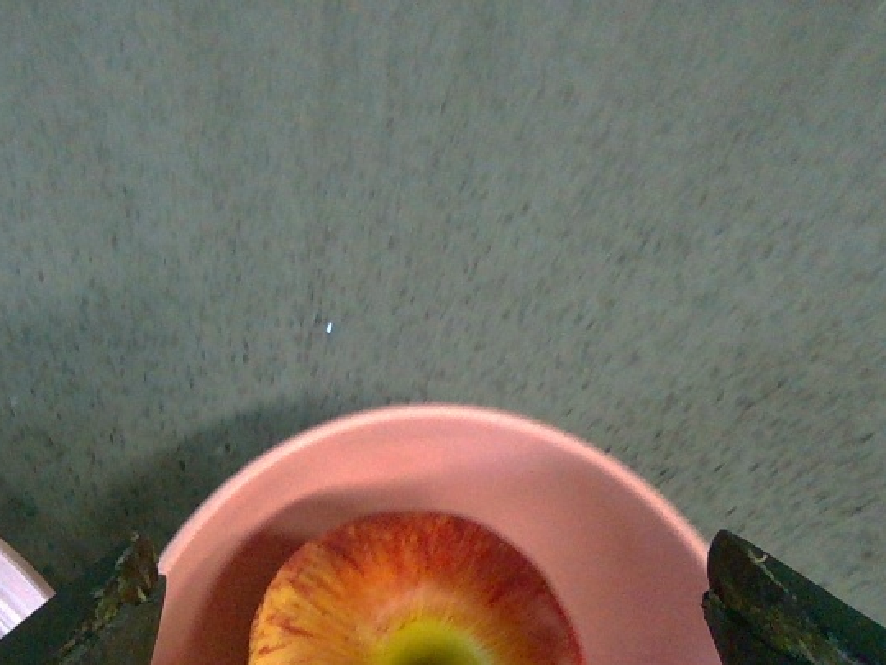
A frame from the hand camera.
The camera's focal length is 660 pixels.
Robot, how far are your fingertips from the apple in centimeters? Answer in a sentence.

Measured at the fingertips, my distance to the apple is 3.1 cm.

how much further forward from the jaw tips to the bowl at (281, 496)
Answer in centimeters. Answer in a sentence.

The approach depth from the fingertips to the bowl at (281, 496) is about 3.5 cm.

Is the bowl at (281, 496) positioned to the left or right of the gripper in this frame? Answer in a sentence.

Measured against the claw, the bowl at (281, 496) lies left.

